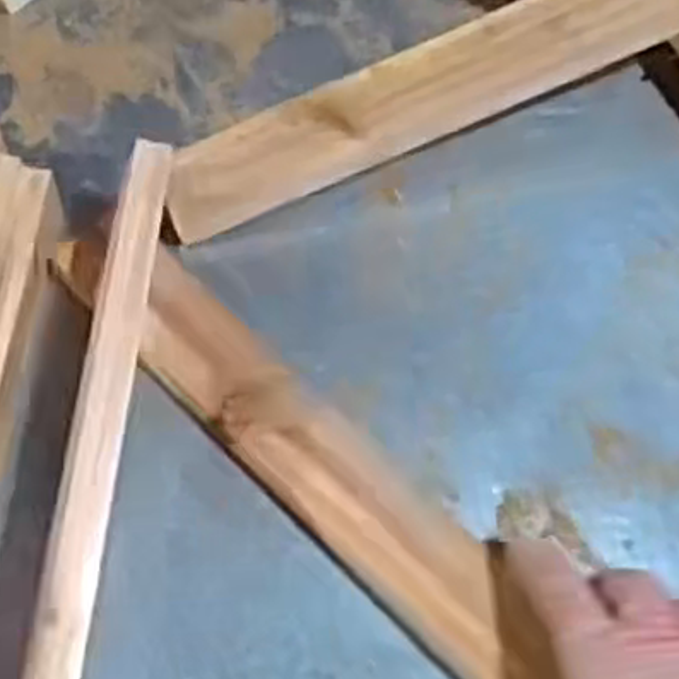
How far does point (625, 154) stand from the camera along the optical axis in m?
0.73

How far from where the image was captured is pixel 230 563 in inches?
23.87

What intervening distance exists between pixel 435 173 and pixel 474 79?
78mm

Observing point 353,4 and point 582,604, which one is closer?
point 582,604

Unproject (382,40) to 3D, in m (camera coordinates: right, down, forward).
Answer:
(0.027, -0.185, 0.744)

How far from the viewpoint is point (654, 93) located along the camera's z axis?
0.75 metres

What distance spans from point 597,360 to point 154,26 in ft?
1.06

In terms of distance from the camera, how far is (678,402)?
2.195ft

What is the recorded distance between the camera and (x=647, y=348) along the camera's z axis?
681 mm

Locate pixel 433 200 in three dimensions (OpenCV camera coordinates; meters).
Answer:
(0.053, -0.080, 0.708)

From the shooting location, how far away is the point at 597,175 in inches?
28.64

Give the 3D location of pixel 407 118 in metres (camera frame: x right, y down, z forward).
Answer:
(0.036, -0.119, 0.654)

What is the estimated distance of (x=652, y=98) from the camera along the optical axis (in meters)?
0.75

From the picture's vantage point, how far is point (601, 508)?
64.2 cm

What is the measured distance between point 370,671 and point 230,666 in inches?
2.59

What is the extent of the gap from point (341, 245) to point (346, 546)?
6.75 inches

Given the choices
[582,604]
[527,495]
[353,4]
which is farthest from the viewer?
[353,4]

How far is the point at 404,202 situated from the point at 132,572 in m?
0.26

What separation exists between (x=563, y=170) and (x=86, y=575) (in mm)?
373

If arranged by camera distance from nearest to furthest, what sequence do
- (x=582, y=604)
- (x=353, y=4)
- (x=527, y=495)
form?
(x=582, y=604)
(x=527, y=495)
(x=353, y=4)

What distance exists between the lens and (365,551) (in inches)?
23.81

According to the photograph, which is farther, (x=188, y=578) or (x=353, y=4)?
(x=353, y=4)
